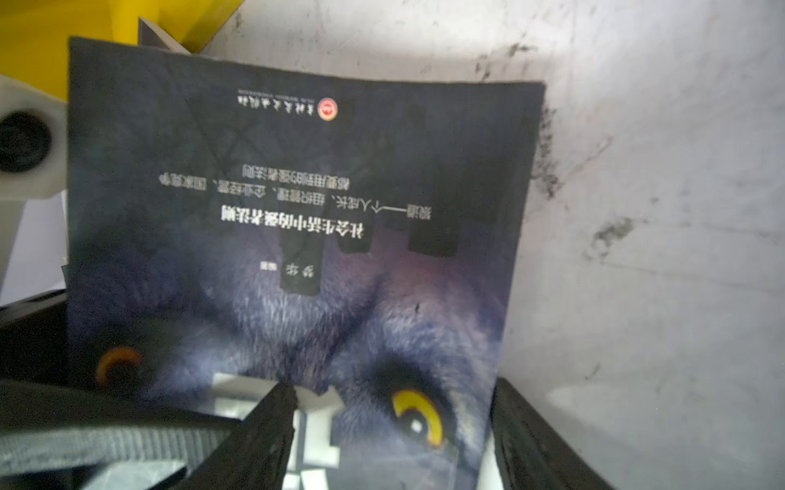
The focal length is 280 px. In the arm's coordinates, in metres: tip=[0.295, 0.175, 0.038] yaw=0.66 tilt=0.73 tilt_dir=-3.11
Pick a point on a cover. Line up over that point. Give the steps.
Cover: at (295, 215)
Going straight down, the gripper lands at: (386, 393)
Offset right in the image ≈ -0.019 m
Offset up in the image ≈ 0.058 m
Image right, in the arm's axes = (cos(yaw), sin(yaw)) = (cos(0.66), sin(0.66)) = (0.790, 0.613)
Image up, in the arm's axes = (-sin(yaw), cos(yaw)) = (-0.613, 0.790)
Move = offset right × image right + offset up × image up = -0.019 × (0.790, 0.613) + 0.058 × (-0.613, 0.790) = (-0.051, 0.034) m
Goal = tip + move = (0.295, 0.175) + (-0.051, 0.034) = (0.244, 0.209) m
Length of the move = √((-0.051)² + 0.034²) = 0.061 m
Lined up to begin with (within 0.02 m)? 0.061 ≥ 0.02, so no
